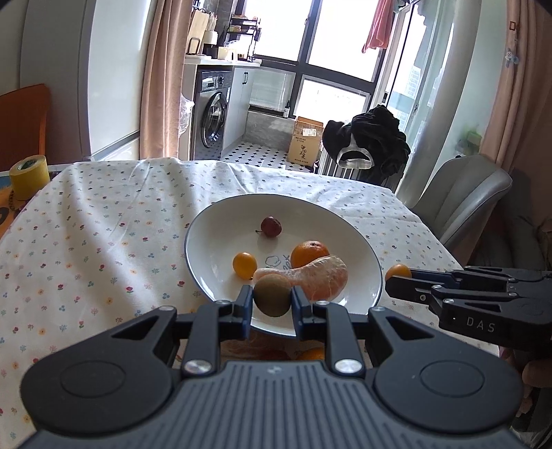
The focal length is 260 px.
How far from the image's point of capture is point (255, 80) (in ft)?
8.01

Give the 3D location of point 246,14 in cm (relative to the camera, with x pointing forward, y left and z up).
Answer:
(201.9, 29.2, 231.9)

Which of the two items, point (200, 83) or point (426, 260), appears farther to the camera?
point (200, 83)

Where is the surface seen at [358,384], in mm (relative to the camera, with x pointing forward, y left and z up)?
(51, -20, -37)

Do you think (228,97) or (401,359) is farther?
(228,97)

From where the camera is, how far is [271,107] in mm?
2615

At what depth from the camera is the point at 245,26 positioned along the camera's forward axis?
201.8cm

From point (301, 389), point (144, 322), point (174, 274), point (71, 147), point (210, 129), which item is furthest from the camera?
point (210, 129)

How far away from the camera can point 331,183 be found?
19.75 inches

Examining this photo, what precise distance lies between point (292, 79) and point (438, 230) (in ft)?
7.25

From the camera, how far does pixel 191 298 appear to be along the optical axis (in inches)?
8.96

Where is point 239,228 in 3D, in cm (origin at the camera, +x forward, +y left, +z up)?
(30.3, 4.0, 0.3)

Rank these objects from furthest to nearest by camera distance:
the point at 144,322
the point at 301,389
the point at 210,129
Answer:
1. the point at 210,129
2. the point at 144,322
3. the point at 301,389

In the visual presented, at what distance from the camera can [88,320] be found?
17.5 centimetres

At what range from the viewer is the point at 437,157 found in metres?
1.07

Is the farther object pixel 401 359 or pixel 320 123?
pixel 320 123

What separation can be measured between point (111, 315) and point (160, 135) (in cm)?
108.0

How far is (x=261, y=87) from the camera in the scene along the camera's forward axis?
8.186 ft

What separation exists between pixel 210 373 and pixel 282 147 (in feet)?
9.37

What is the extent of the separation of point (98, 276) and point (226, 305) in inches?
7.36

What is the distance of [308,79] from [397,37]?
109.0 centimetres

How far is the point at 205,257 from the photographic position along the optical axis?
9.62 inches

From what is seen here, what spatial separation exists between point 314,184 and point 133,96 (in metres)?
0.89
